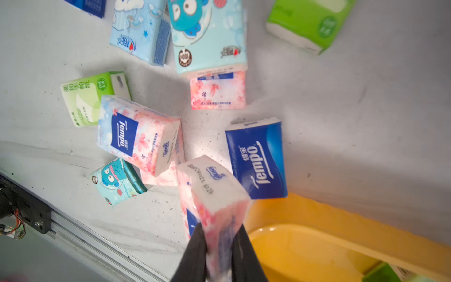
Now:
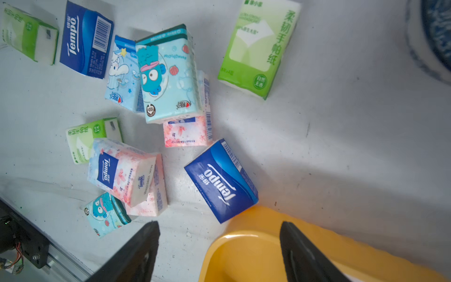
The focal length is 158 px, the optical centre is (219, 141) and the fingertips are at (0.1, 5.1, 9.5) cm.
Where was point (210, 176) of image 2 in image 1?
[252, 154]
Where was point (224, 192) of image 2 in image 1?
[259, 175]
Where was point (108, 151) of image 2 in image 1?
[123, 112]
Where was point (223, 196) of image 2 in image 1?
[256, 178]
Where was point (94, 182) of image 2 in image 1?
[107, 148]
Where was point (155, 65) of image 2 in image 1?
out of view
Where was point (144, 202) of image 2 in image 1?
[165, 172]
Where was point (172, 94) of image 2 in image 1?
[215, 36]
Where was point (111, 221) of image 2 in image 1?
[125, 190]
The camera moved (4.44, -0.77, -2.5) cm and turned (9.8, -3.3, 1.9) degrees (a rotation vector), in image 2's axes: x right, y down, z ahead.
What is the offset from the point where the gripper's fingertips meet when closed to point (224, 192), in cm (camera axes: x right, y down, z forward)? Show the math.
In image 1: (259, 175)
Lens distortion: small
Without the rotation = (259, 175) rotated by (-9.8, 3.3, -1.9) degrees = (273, 204)
Parallax in x = 273 − 224 = 49 px
Pixels from centre = 273 − 219 = 54 px
Depth = (focal length × move right − pixels from centre × move ahead) ÷ parallax = (158 × 4.44 − 54 × (-2.5)) ÷ 49 = (701.52 − (-135)) ÷ 49 = 836.52 ÷ 49 = 17.1 cm
Right of the camera ≈ 0.5 cm
Down from the camera ≈ 5.2 cm
Offset = (right, down, depth) − fingertips = (0.5, 5.2, 17.1) − (0.1, 5.1, 9.5) = (0.4, 0.1, 7.6) cm
Between the fingers? no
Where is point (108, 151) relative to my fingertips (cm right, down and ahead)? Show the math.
In image 1: (123, 112)
Lens distortion: small
Without the rotation = (123, 112) rotated by (-9.8, 3.3, -1.9) degrees = (136, 143)
Parallax in x = 136 − 108 = 28 px
Pixels from centre = 136 − 219 = -83 px
Depth = (focal length × move right − pixels from centre × move ahead) ÷ parallax = (158 × 4.44 − (-83) × (-2.5)) ÷ 28 = (701.52 − 207.5) ÷ 28 = 494.02 ÷ 28 = 17.6 cm
Right of the camera = (x − centre x) × depth ÷ focal length = (108 − 219) × 17.6 ÷ 158 = -12.4 cm
Down from the camera = (y − centre y) × depth ÷ focal length = (151 − 141) × 17.6 ÷ 158 = 1.1 cm
Offset = (right, down, depth) − fingertips = (-12.4, 1.1, 17.6) − (0.1, 5.1, 9.5) = (-12.5, -4.0, 8.1) cm
Between the fingers? no
